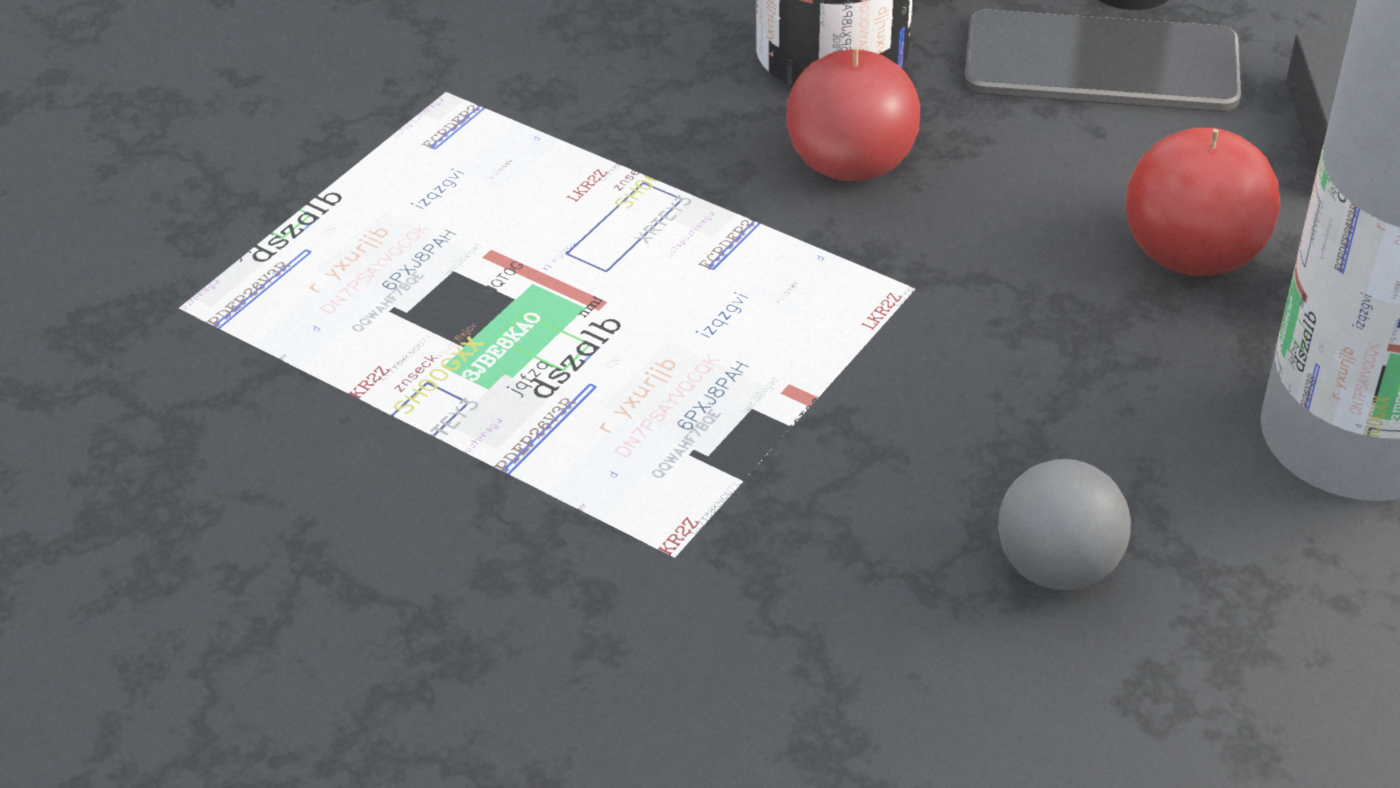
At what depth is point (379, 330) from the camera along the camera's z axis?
1065mm

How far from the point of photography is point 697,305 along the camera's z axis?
1.074 meters

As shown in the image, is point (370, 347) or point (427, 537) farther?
point (370, 347)

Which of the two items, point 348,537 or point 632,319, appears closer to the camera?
point 348,537

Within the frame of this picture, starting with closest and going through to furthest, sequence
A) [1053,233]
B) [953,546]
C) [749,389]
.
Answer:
[953,546], [749,389], [1053,233]

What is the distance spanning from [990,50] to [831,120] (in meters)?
0.154

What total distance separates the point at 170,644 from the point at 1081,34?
0.607 m

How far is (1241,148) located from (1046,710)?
315 millimetres

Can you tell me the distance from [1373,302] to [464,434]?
16.02 inches

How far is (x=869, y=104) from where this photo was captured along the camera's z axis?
1096 millimetres

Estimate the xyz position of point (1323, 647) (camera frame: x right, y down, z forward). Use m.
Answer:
(0.262, 0.106, 0.917)

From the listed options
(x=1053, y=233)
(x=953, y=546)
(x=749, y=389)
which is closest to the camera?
(x=953, y=546)

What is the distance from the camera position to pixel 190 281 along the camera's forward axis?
1093mm

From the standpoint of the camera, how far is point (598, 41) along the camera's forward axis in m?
1.233

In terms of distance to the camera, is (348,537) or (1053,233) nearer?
(348,537)

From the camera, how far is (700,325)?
106.4cm

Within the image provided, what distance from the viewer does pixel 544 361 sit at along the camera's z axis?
104.8cm

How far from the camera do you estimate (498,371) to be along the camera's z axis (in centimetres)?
104.3

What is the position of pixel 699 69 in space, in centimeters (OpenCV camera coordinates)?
(0.0, -18.0, 121.3)

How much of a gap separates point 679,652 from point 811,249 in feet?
0.871

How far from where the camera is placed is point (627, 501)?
38.66 inches

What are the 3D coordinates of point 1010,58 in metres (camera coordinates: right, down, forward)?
(0.171, -0.185, 1.202)

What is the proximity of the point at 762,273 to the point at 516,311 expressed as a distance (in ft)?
0.407
